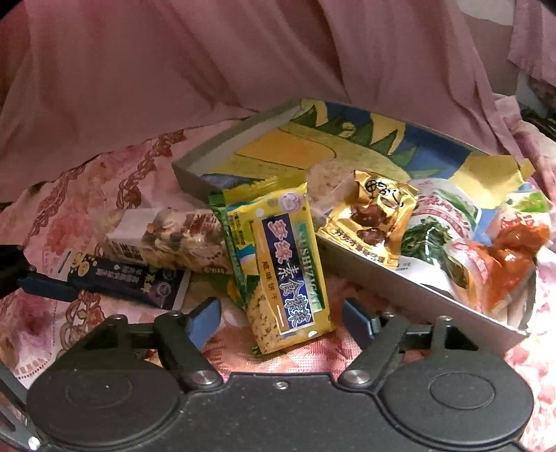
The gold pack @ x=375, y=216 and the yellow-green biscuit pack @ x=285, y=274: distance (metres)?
0.088 m
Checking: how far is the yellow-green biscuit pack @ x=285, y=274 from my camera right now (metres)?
0.151 m
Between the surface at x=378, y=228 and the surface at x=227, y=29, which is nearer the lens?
the surface at x=378, y=228
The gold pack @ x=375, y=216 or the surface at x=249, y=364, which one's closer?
the surface at x=249, y=364
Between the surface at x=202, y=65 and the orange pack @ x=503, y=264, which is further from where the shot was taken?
the surface at x=202, y=65
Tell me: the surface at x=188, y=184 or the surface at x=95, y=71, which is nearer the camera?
the surface at x=188, y=184
